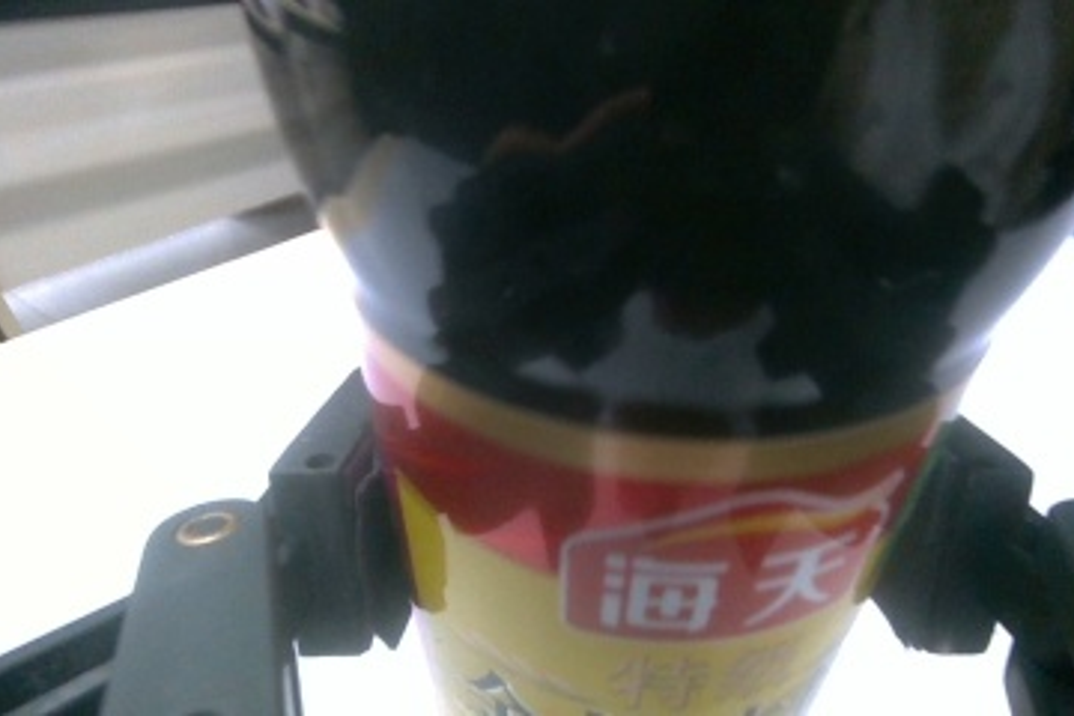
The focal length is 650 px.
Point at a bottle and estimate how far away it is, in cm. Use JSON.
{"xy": [696, 213], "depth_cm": 3.9}
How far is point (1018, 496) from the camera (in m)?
0.073
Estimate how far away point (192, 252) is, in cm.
144.3
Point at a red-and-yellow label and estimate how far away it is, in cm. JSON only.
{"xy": [642, 562], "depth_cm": 5.7}
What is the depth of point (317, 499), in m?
0.073
